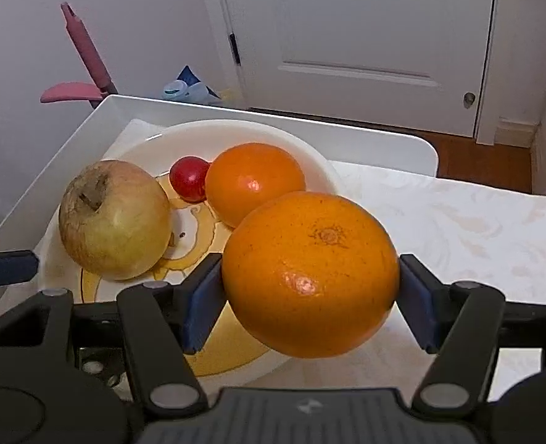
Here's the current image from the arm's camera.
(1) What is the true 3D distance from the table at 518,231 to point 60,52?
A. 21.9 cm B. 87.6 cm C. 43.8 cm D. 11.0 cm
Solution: B. 87.6 cm
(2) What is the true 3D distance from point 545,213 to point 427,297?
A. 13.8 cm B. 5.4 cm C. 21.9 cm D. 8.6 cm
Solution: C. 21.9 cm
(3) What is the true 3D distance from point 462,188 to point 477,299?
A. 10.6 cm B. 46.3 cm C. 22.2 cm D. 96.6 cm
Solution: C. 22.2 cm
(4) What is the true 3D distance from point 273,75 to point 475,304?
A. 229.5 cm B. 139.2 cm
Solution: B. 139.2 cm
